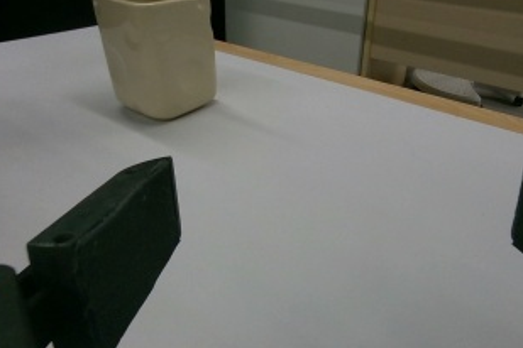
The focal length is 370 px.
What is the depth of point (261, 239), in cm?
22.5
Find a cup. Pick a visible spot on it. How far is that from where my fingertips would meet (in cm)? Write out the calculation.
Where the fingertips would meet: pixel (341, 169), depth ≈ 11.2 cm
Cup: pixel (153, 17), depth ≈ 29.3 cm
Forward = object depth − fingertip depth = 29.3 − 11.2 = 18.1 cm
Right of the fingertips ≈ -13.6 cm
Down from the fingertips ≈ -11.1 cm
Total distance = √(forward² + right² + down²) = √(18.1² + (-13.6)² + (-11.1)²) = 25.2 cm
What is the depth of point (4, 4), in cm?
106.0
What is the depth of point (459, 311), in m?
0.19
